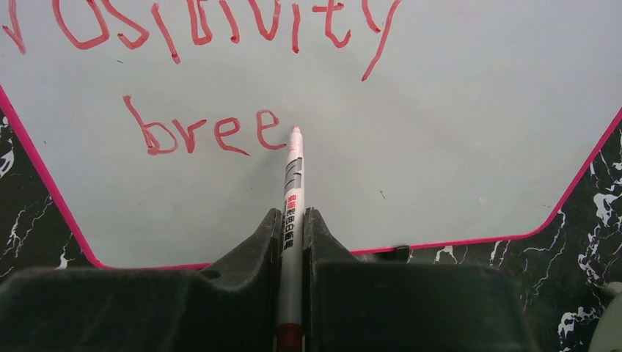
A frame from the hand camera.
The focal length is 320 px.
how far between the surface at column 383, row 114 and the surface at column 182, row 179
Report lengths in centimetres. Number only.
14.6

Compute the depth of the surface at column 441, row 245 in camera coordinates. Report lengths in centimetres. Number only.
30.7

How far from the camera would you say the surface at column 202, row 42 is in centimetres? Number only.
17.2

